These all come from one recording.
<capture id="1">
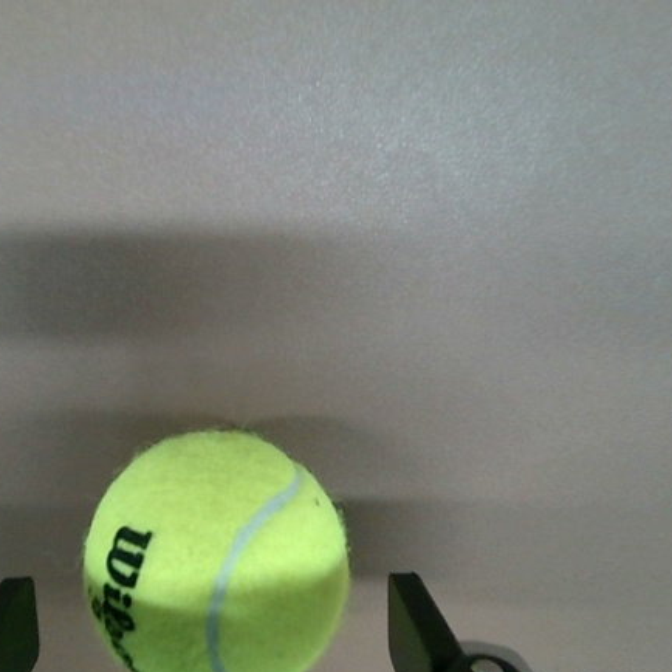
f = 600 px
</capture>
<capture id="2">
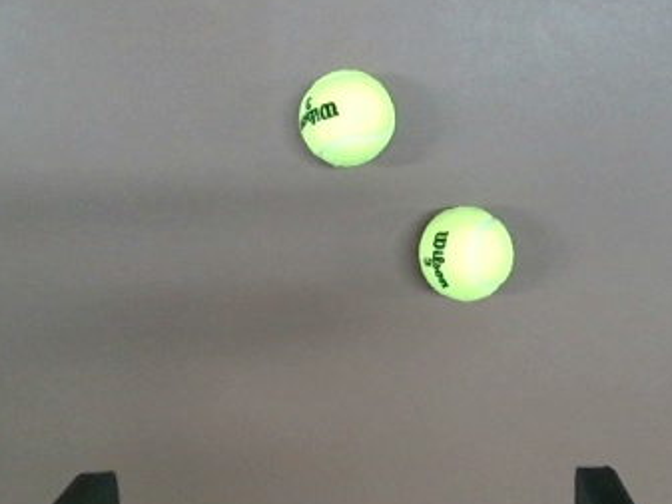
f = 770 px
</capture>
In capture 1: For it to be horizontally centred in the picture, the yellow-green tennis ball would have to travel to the right.
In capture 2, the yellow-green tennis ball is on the right.
